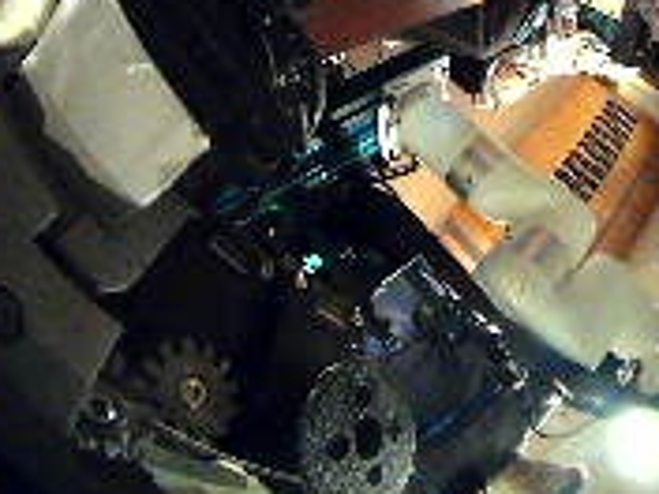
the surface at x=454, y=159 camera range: 33.4 cm
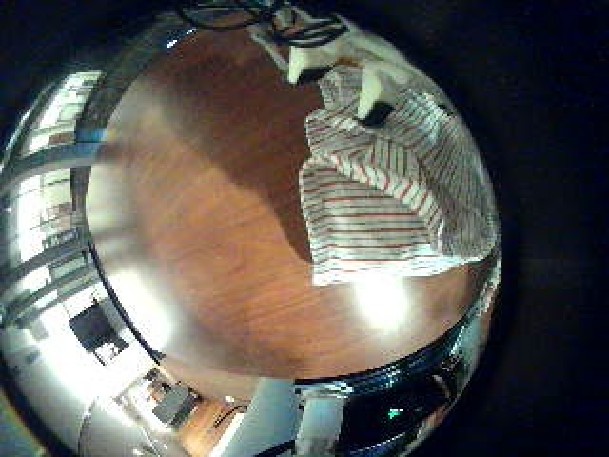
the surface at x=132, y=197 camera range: 16.6 cm
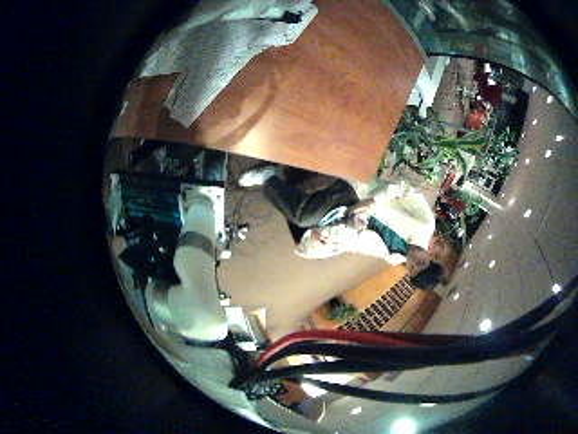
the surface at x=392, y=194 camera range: 84.4 cm
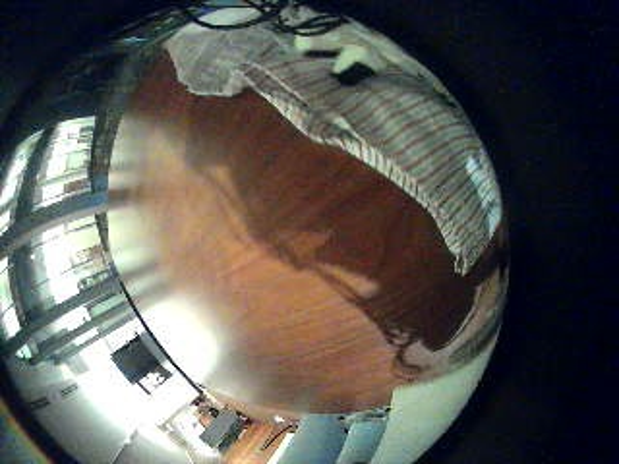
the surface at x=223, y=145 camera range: 6.9 cm
